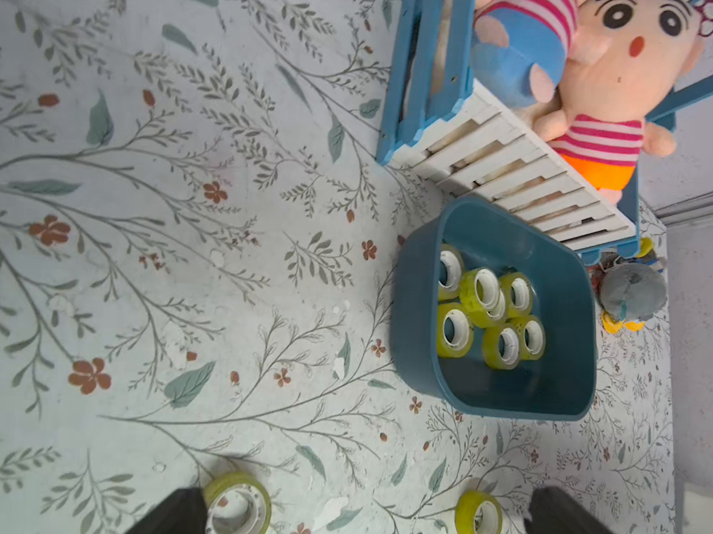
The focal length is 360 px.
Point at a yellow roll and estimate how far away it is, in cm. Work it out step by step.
Location: (454, 347)
Endpoints: (455, 301), (455, 356)
Apparent span = 356 - 301 = 55 px
Real span ≈ 5.0 cm
Distance from the camera = focal length × real span / apparent span = 360 × 5.0 / 55 = 32.7 cm
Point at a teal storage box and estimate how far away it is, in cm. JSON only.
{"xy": [547, 389], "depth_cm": 41.7}
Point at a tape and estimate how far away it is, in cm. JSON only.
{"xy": [239, 503], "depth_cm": 23.5}
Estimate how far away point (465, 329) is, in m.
0.354
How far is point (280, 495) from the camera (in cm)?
25.2
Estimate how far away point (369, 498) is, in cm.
29.2
